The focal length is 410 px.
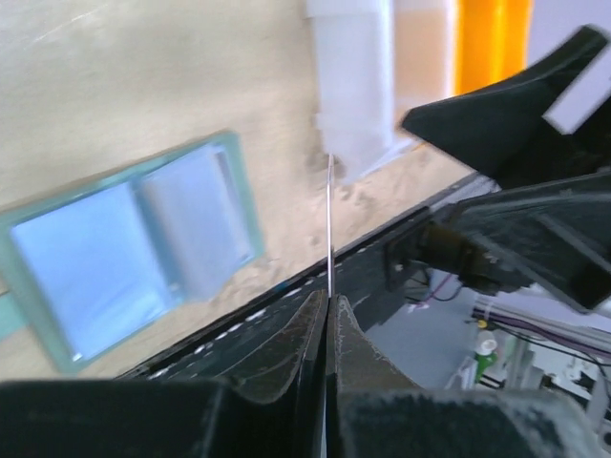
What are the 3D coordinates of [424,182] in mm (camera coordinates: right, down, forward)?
(167, -65, 561)

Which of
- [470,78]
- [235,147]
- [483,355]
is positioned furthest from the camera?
[483,355]

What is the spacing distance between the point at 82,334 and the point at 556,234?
0.262m

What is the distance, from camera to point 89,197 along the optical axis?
243 mm

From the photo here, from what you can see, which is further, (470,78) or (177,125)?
(470,78)

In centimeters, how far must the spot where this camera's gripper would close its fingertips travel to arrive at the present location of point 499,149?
16.0

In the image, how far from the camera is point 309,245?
404 millimetres

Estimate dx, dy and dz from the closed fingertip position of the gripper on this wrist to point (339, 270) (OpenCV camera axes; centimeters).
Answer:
(2.9, 1.9, 29.5)

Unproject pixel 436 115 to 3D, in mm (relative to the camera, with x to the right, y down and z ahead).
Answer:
(74, -64, 224)

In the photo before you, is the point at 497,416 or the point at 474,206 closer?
the point at 497,416

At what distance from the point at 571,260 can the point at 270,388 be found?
0.525ft

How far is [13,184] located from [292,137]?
19.7 centimetres

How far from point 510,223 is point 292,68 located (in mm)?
238

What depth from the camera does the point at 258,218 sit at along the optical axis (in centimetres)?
34.5

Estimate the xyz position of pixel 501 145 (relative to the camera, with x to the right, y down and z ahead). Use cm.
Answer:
(11.9, -5.1, 23.7)

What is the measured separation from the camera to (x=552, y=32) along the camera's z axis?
0.609m

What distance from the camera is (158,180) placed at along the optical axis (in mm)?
270

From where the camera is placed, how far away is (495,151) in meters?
0.238

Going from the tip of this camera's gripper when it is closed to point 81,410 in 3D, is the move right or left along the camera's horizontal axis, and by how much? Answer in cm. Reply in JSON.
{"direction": "left", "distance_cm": 2.6}

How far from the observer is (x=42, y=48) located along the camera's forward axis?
0.215 metres

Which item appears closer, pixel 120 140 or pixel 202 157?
pixel 120 140

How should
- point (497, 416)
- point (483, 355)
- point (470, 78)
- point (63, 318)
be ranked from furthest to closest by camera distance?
point (483, 355)
point (470, 78)
point (63, 318)
point (497, 416)

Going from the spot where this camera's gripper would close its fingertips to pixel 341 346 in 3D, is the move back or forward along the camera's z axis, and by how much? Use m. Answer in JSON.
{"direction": "back", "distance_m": 0.056}

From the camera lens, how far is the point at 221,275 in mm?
322

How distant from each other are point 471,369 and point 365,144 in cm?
72.6

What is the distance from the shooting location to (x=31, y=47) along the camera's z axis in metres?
0.212

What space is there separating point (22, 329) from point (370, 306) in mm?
358
